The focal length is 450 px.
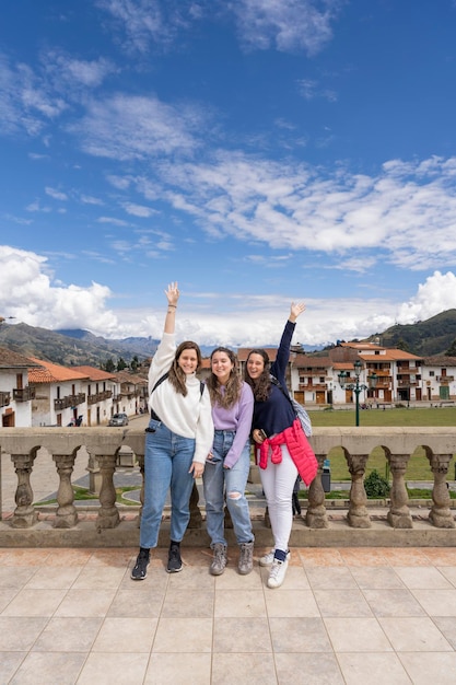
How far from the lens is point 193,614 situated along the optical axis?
3.46 metres

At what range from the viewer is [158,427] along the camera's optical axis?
163 inches

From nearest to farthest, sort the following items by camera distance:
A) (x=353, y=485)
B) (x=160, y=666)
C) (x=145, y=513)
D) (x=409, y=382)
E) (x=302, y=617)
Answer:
1. (x=160, y=666)
2. (x=302, y=617)
3. (x=145, y=513)
4. (x=353, y=485)
5. (x=409, y=382)

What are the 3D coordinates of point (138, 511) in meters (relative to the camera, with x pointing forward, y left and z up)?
(6.09, 1.22, -2.31)

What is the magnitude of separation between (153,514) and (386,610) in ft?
6.83

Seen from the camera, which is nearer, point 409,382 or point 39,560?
point 39,560

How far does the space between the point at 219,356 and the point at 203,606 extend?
2.10 meters

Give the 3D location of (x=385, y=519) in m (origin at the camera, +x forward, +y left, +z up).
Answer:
(4.96, -1.75, -1.96)

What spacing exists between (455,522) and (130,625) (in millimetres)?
3642

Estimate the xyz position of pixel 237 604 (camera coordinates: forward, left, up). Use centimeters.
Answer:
(359, -8, -211)

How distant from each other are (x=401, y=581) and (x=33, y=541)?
145 inches

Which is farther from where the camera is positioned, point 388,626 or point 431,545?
point 431,545

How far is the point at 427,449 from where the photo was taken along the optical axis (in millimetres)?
4754

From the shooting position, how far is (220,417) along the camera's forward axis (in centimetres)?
418

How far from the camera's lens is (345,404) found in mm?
73000

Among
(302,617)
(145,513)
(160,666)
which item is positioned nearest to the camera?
(160,666)

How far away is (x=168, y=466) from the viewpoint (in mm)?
4141

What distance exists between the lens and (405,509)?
15.6ft

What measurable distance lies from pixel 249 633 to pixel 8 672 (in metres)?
1.61

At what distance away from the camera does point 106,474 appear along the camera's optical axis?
478 centimetres

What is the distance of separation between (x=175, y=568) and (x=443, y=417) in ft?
169

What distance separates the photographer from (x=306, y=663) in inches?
115

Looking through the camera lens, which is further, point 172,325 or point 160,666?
point 172,325
